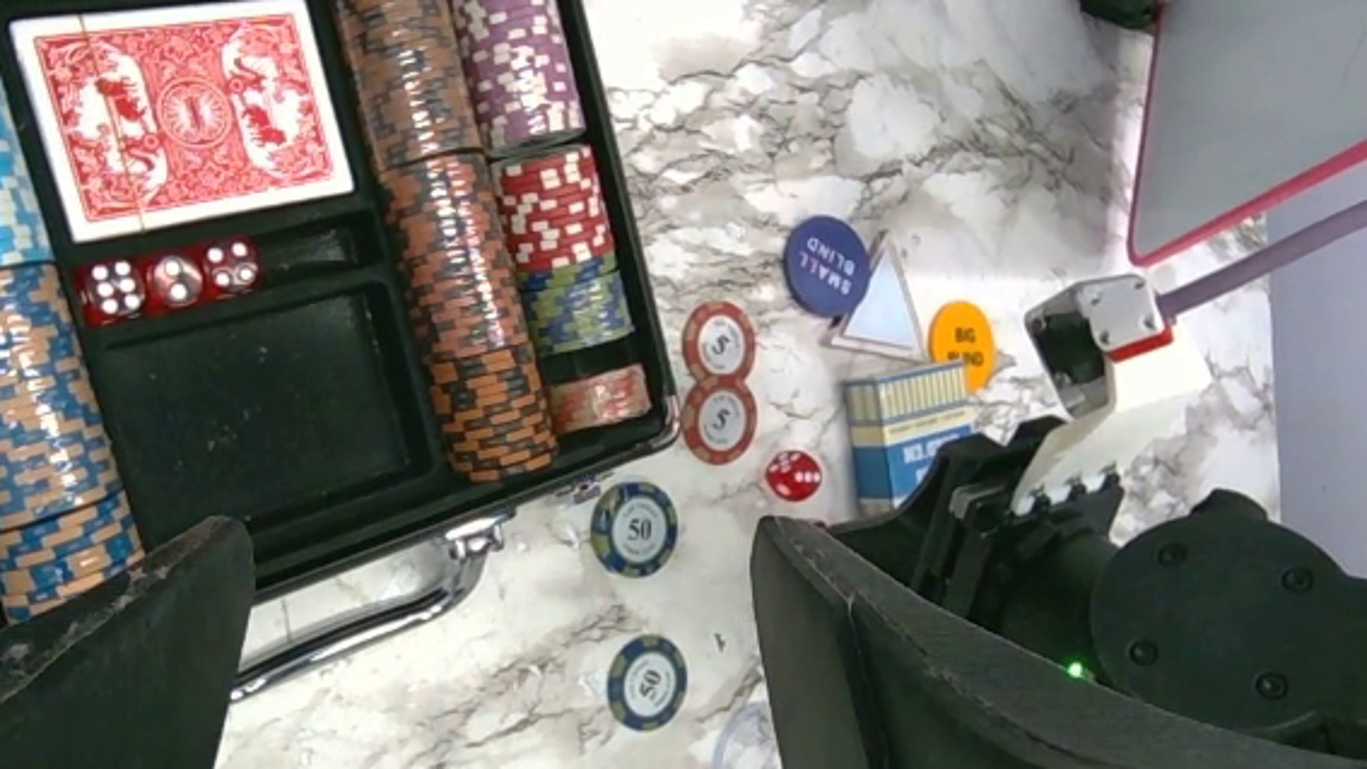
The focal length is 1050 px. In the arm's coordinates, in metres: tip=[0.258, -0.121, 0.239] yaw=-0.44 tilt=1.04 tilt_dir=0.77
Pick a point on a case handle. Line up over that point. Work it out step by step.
Case handle: pixel (386, 618)
Going straight down, the gripper lands at: (169, 504)
Offset right in the picture ≈ 0.074 m
Offset up in the picture ≈ -0.040 m
Picture right, in the arm's axes = (cos(yaw), sin(yaw)) = (cos(-0.44), sin(-0.44)) = (0.905, -0.426)
Picture up, in the arm's axes = (-sin(yaw), cos(yaw)) = (0.426, 0.905)
Move = offset right × picture right + offset up × picture up = 0.074 × (0.905, -0.426) + (-0.040) × (0.426, 0.905) = (0.050, -0.068) m
New position = tip + move = (0.258, -0.121) + (0.050, -0.068) = (0.308, -0.189) m
Length of the move = √(0.050² + (-0.068)²) = 0.084 m
Lined up to begin with (within 0.02 m)? 0.084 ≥ 0.02, so no
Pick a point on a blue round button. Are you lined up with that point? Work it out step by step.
Blue round button: pixel (828, 251)
Going straight down, the gripper lands at: (169, 504)
Offset right in the picture ≈ 0.292 m
Offset up in the picture ≈ 0.115 m
Picture right, in the arm's axes = (cos(yaw), sin(yaw)) = (cos(-0.44), sin(-0.44)) = (0.905, -0.426)
Picture up, in the arm's axes = (-sin(yaw), cos(yaw)) = (0.426, 0.905)
Move = offset right × picture right + offset up × picture up = 0.292 × (0.905, -0.426) + 0.115 × (0.426, 0.905) = (0.313, -0.020) m
New position = tip + move = (0.258, -0.121) + (0.313, -0.020) = (0.571, -0.141) m
Length of the move = √(0.313² + (-0.020)²) = 0.314 m
Lined up (within 0.02 m)? 0.314 ≥ 0.02, so no
